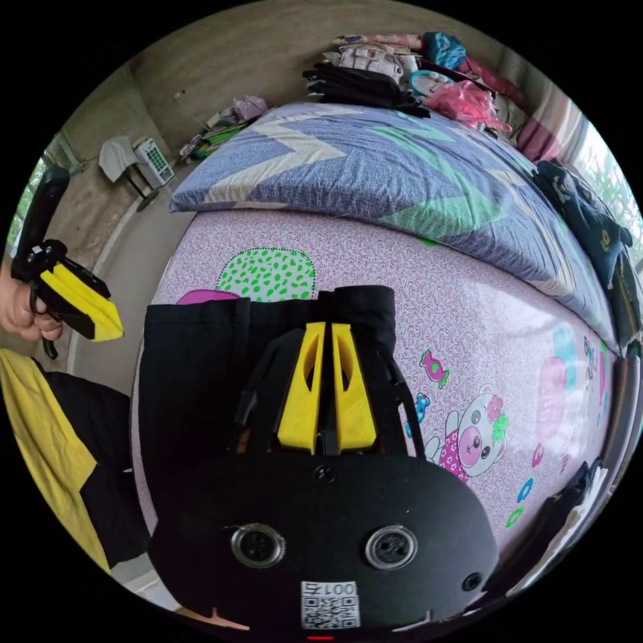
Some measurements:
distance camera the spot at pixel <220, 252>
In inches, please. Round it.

9 inches

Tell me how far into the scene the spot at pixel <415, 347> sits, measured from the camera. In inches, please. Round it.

7 inches

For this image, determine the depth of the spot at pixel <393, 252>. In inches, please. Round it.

9 inches

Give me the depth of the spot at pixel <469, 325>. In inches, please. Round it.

8 inches

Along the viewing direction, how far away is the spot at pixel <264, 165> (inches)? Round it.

9 inches

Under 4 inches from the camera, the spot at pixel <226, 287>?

no

